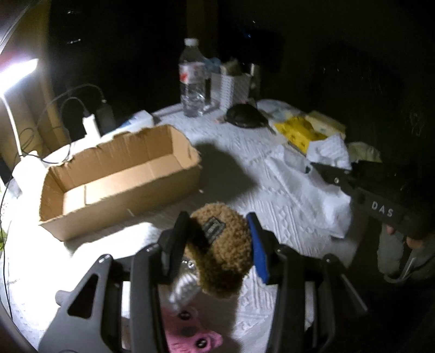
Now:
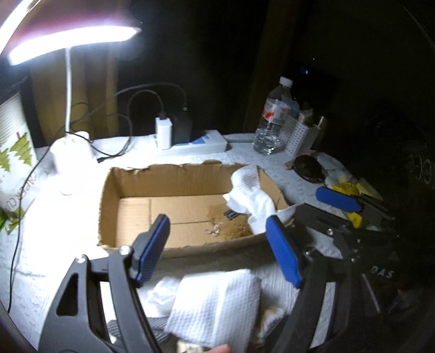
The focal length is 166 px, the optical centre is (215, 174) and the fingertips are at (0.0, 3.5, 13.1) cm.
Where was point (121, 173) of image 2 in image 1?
[56, 169]
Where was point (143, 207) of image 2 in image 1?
[80, 193]
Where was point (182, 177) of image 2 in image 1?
[101, 156]
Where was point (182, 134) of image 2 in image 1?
[108, 123]
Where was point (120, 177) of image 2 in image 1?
[58, 174]
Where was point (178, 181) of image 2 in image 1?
[100, 161]
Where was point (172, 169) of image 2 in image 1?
[90, 152]
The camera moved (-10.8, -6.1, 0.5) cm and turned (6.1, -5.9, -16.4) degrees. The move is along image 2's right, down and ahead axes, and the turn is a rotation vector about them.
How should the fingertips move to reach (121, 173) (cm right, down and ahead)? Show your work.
Same point in image 1: (56, 169)
Lens distortion: too large to triangulate
Depth ≈ 21.7 cm
Right of the camera ≈ -14.0 cm
Down from the camera ≈ -0.3 cm
From the fingertips = (right, down, depth) − fingertips = (-14.0, -0.3, 21.7) − (0.0, 3.5, 13.1) = (-14.0, -3.8, 8.6) cm
Is that point where the fingertips would close? no
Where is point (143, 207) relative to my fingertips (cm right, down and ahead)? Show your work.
Same point in image 1: (80, 193)
Lens distortion: too large to triangulate
Depth ≈ 24.4 cm
Right of the camera ≈ -11.5 cm
Down from the camera ≈ 5.3 cm
From the fingertips = (right, down, depth) − fingertips = (-11.5, 5.3, 24.4) − (0.0, 3.5, 13.1) = (-11.5, 1.8, 11.3) cm
Is that point where the fingertips would close? no
